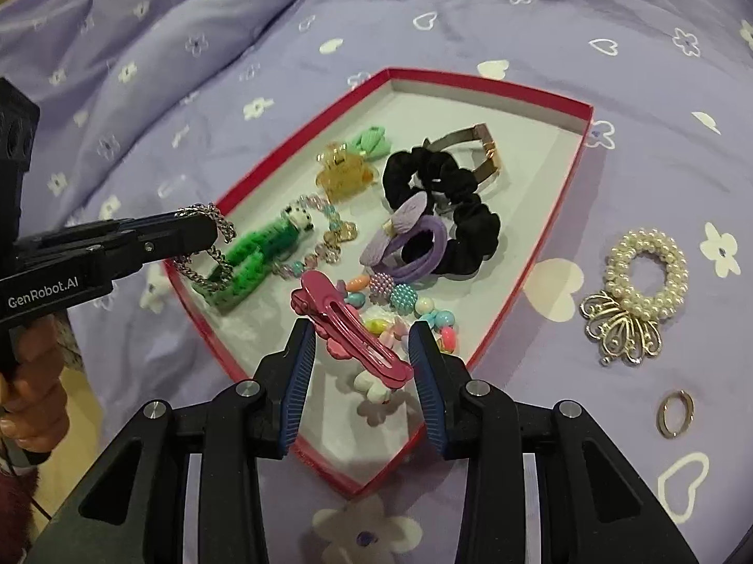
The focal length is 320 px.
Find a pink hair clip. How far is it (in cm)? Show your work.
Location: (353, 331)
Opposite edges: (300, 284), (397, 389)
Apparent span = sqrt((397 - 300)**2 + (389 - 284)**2) = 143 px
True span ~ 5.6 cm
Depth = focal length * true span / apparent span = 320 * 5.6 / 143 = 12.5 cm
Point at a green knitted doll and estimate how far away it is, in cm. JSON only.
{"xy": [259, 253], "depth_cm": 20.1}
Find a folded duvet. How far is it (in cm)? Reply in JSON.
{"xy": [156, 19], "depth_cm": 48.2}
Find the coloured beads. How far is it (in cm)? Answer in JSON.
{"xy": [405, 300], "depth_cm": 15.6}
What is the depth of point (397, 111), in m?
0.283
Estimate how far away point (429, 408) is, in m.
0.083
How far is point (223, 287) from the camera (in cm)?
19.2
